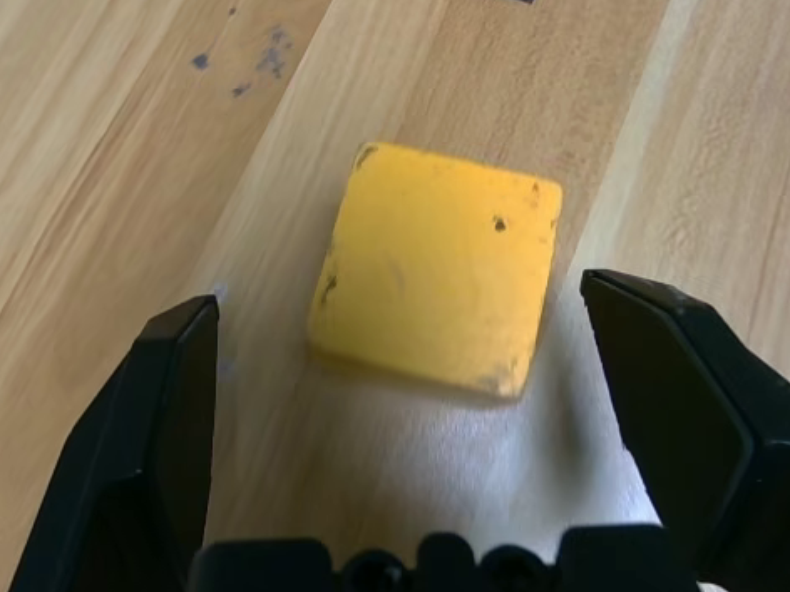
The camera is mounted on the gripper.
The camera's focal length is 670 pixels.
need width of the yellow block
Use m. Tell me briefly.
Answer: The real width of the yellow block is roughly 0.039 m.
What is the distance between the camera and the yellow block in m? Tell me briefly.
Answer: Along the camera's viewing axis, the yellow block is 0.120 m out.
